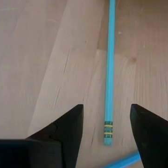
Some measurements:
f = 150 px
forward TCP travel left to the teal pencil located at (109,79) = 5.7 cm
